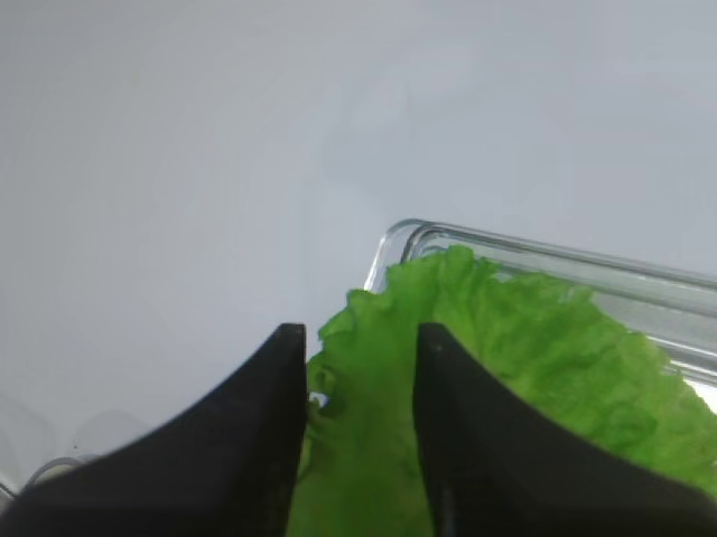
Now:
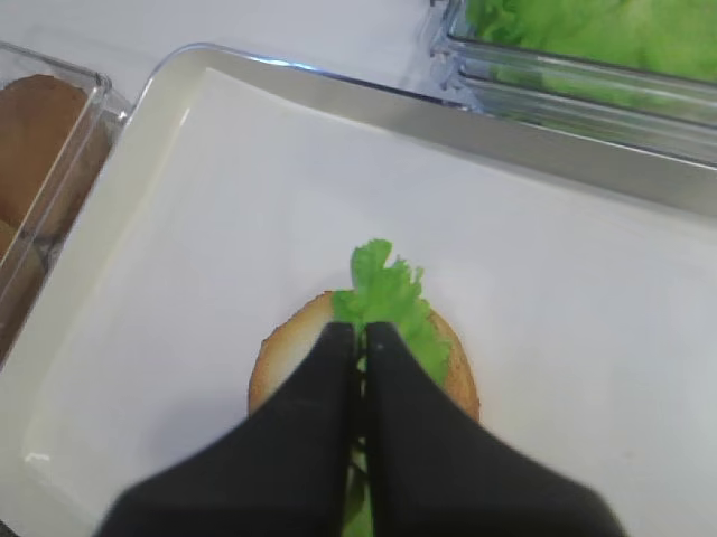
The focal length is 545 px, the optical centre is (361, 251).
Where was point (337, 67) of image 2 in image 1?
hidden
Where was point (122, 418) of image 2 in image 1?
out of view
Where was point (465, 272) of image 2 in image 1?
out of view
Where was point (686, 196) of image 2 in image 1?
out of view
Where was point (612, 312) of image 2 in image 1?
out of view
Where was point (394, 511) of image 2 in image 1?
on the gripper
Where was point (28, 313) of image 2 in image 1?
out of view
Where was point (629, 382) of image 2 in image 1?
out of view
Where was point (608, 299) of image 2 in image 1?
out of view
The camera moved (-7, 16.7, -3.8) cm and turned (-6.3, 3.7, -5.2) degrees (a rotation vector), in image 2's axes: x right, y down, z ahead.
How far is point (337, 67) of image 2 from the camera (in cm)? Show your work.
Same point in image 1: hidden, so can't triangulate
Estimated depth ≈ 29.3 cm
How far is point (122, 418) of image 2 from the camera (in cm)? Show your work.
Same point in image 1: out of view, so can't triangulate
Estimated depth ≈ 27.5 cm
